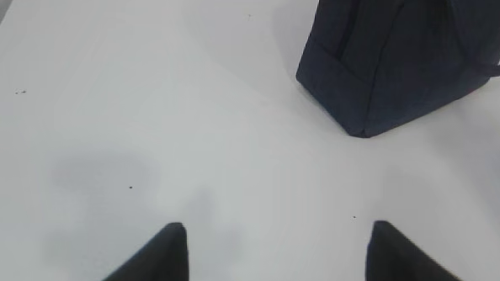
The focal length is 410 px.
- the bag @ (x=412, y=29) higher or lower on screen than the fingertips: higher
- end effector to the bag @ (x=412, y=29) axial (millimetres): 287
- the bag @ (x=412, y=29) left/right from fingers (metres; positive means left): -0.124
